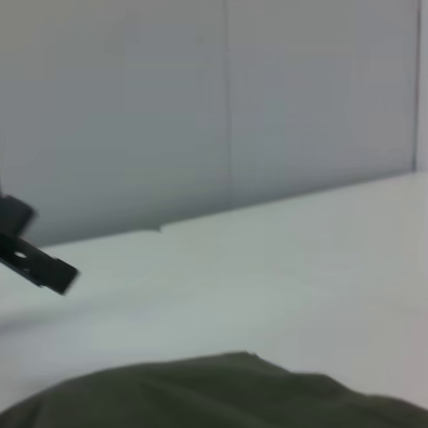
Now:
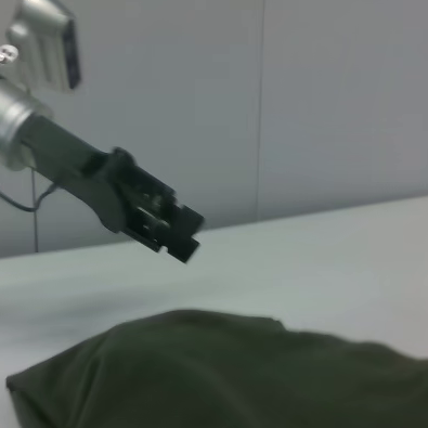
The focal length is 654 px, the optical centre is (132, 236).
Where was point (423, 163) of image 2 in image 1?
[396, 141]
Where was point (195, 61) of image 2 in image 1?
[159, 49]
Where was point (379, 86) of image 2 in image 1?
[348, 65]
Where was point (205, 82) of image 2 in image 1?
[170, 70]
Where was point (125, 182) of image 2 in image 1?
moved
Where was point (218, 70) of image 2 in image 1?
[183, 58]
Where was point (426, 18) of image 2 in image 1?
out of view
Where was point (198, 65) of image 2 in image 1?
[162, 53]
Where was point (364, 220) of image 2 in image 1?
[339, 203]
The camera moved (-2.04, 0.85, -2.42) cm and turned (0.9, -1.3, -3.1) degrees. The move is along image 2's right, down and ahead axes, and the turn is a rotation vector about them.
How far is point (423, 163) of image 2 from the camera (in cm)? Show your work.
Match in image 1: (396, 141)
Lens distortion: small
Corrected for the turn = (396, 141) rotated by (-0.9, 1.3, 3.1) degrees = (417, 166)
Parallax in x = 417 - 423 = -6 px, too small to triangulate
Depth ~ 122.2 cm
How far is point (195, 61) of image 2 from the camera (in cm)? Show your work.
Match in image 1: (159, 49)
Lens distortion: small
Corrected for the turn = (159, 49) rotated by (-0.9, 1.3, 3.1) degrees = (183, 62)
Parallax in x = 183 - 195 = -12 px
Pixels from centre = 183 - 132 = 51 px
Depth = (focal length * move right - pixels from centre * move ahead) / parallax = (654 * (-2.04) - 51 * (-2.42)) / (-12) = (-1334.16 - (-123.42)) / (-12) = -1210.74 / (-12) = 100.9 cm
